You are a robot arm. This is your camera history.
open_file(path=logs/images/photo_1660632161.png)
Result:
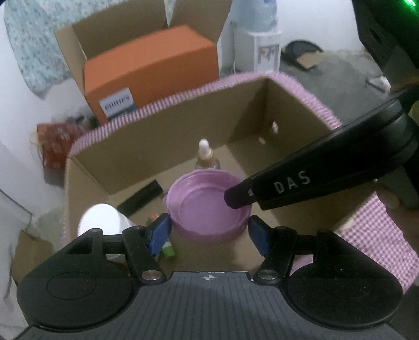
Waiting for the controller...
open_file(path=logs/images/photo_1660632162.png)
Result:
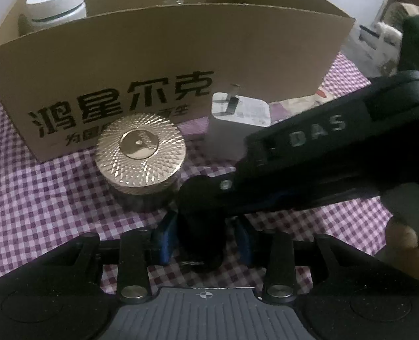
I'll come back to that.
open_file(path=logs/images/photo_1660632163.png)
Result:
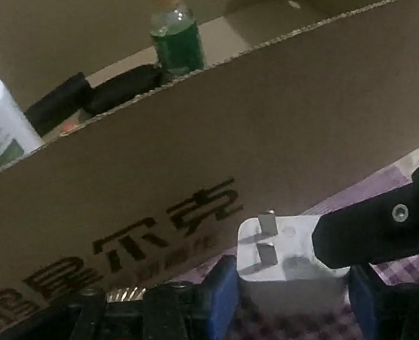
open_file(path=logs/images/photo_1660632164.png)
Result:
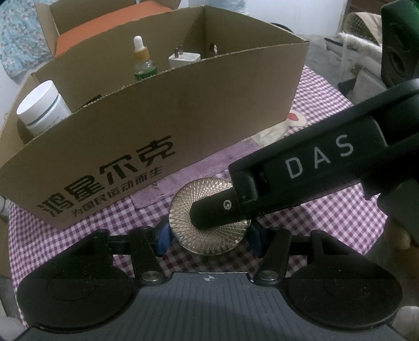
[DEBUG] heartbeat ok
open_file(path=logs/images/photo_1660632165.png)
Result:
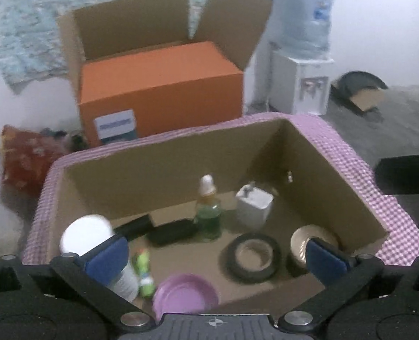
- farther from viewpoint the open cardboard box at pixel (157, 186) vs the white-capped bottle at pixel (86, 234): The open cardboard box.
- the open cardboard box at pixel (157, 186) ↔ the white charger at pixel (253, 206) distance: 13.1 centimeters.
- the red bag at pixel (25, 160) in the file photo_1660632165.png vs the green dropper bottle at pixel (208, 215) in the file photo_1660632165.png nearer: The green dropper bottle.
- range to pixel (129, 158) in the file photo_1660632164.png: 14.8 centimeters.
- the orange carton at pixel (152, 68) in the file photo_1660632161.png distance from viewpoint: 48.0 centimeters.
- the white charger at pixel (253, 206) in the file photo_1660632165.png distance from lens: 33.0 centimeters.
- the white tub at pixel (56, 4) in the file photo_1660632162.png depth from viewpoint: 12.8 centimeters.
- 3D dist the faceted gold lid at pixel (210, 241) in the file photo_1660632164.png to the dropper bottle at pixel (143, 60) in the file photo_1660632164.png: 22.2 centimeters.
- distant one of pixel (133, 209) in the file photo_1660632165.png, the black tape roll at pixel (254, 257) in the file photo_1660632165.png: Pixel (133, 209) in the file photo_1660632165.png.
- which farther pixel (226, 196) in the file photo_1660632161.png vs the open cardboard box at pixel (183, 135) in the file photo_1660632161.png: The open cardboard box at pixel (183, 135) in the file photo_1660632161.png.
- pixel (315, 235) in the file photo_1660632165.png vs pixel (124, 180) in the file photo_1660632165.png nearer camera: Pixel (315, 235) in the file photo_1660632165.png.
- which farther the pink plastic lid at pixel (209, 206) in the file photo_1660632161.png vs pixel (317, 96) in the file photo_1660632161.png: Pixel (317, 96) in the file photo_1660632161.png.
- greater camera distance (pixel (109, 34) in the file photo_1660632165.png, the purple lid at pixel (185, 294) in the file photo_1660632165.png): Pixel (109, 34) in the file photo_1660632165.png.
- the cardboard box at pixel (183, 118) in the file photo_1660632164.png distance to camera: 14.7 centimeters.
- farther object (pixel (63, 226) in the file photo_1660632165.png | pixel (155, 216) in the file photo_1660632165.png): Pixel (155, 216) in the file photo_1660632165.png.
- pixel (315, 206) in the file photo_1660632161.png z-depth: 23.6 centimeters.
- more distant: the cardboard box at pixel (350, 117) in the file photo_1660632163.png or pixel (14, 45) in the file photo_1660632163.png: Pixel (14, 45) in the file photo_1660632163.png.
